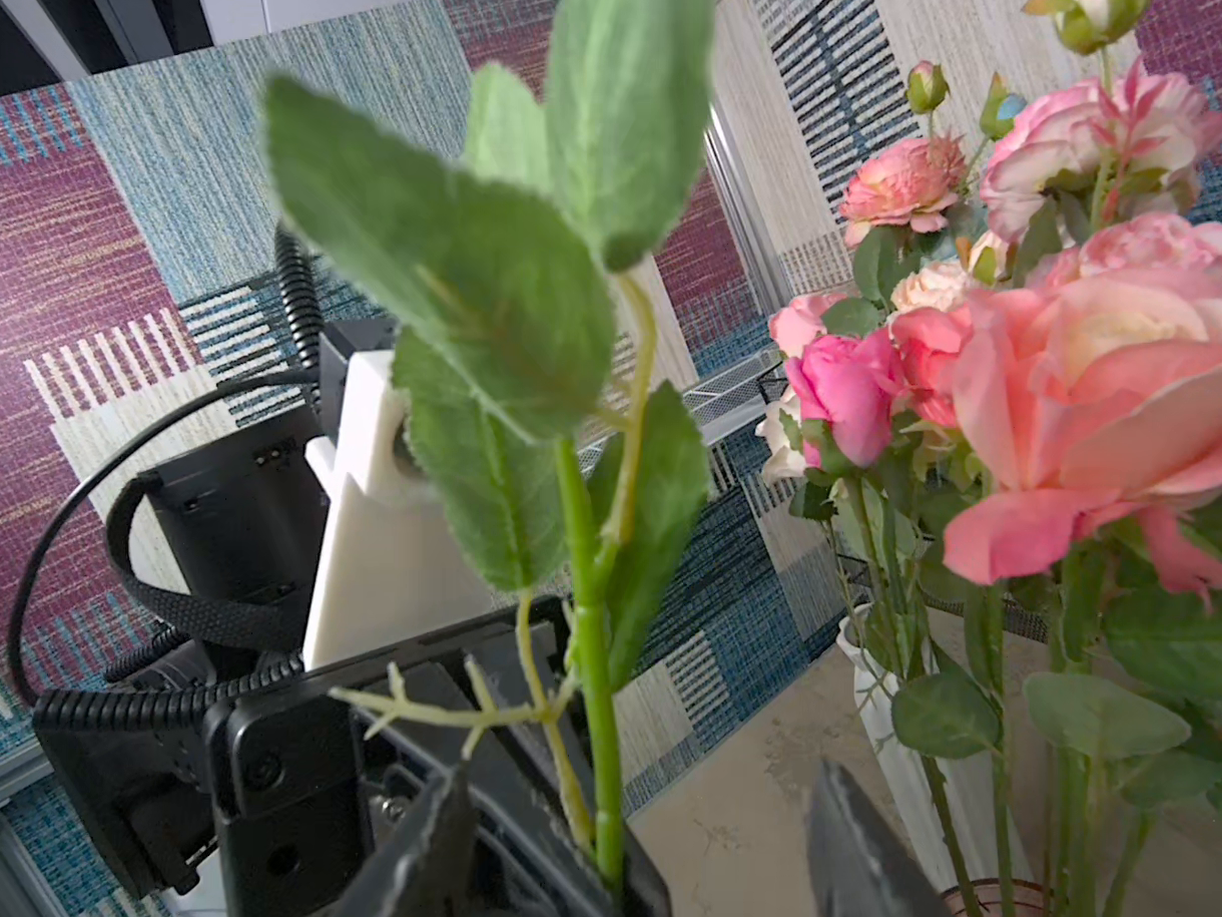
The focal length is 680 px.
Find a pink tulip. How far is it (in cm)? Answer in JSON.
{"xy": [847, 379], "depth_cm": 27.6}
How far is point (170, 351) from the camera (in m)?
0.686
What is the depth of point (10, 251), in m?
0.632
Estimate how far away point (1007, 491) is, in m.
0.174
